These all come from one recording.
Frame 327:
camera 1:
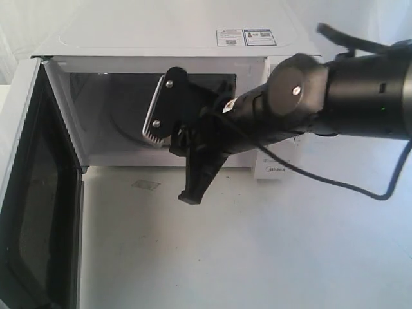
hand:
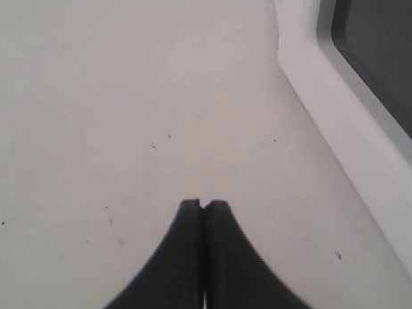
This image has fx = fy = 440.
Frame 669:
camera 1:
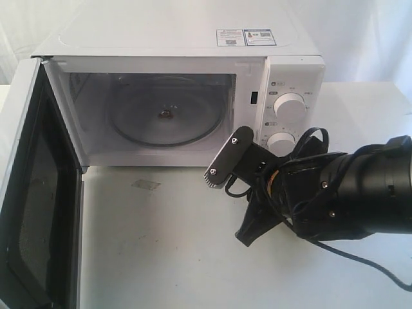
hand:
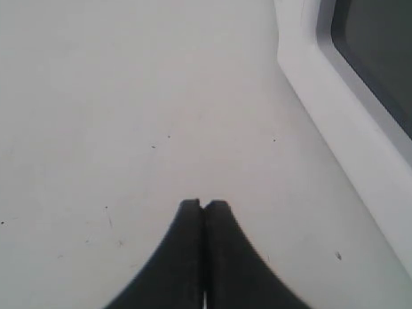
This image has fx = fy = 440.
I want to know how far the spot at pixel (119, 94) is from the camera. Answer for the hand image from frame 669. 360mm
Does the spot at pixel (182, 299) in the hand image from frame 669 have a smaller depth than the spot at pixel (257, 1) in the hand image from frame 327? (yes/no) yes
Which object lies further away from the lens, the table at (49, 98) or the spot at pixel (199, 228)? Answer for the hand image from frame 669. the table at (49, 98)
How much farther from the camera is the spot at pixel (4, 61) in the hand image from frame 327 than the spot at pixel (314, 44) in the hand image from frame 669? 91mm
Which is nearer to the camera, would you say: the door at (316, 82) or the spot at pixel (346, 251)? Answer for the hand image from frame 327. the spot at pixel (346, 251)
